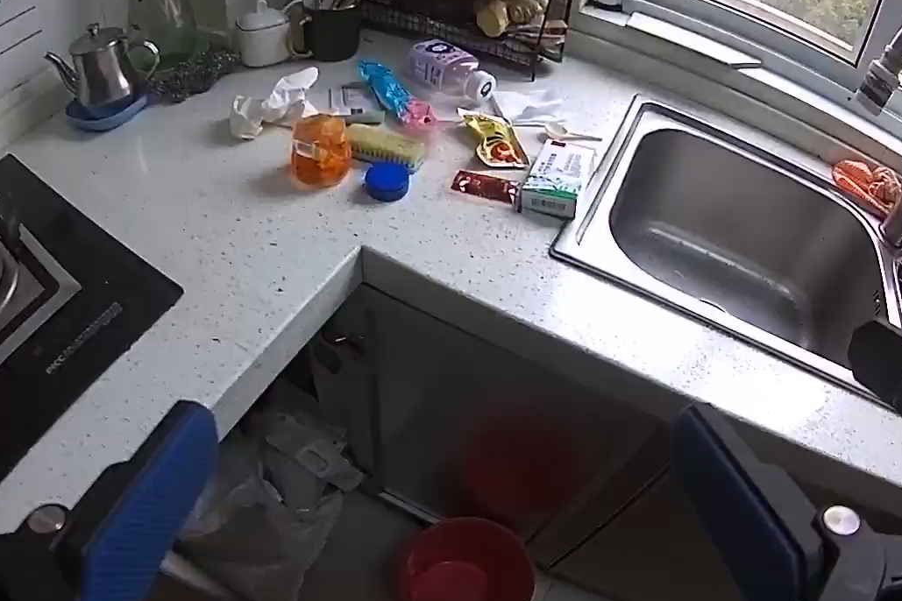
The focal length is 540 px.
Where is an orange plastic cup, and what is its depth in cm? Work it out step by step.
Pixel: (318, 151)
Edges: (321, 112), (321, 187)
Size in the image = 187 - 112 = 75 px
True size ≈ 7.7 cm
Depth = focal length × true size / size in the image = 540 × 7.7 / 75 = 55.4 cm
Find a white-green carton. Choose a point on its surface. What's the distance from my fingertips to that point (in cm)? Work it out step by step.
Where the fingertips would meet: at (438, 386), depth ≈ 13.1 cm
White-green carton: at (557, 177), depth ≈ 53.7 cm
Forward = object depth - fingertip depth = 53.7 - 13.1 = 40.6 cm
Right of the fingertips ≈ 12.0 cm
Down from the fingertips ≈ -10.6 cm
Straight-line distance = √(forward² + right² + down²) = √(40.6² + 12.0² + (-10.6)²) = 43.6 cm
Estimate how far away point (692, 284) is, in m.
0.749
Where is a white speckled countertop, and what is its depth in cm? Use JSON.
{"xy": [220, 263], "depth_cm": 45.5}
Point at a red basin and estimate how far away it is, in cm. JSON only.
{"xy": [465, 575], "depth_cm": 91.5}
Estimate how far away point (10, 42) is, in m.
0.515
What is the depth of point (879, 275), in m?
0.535
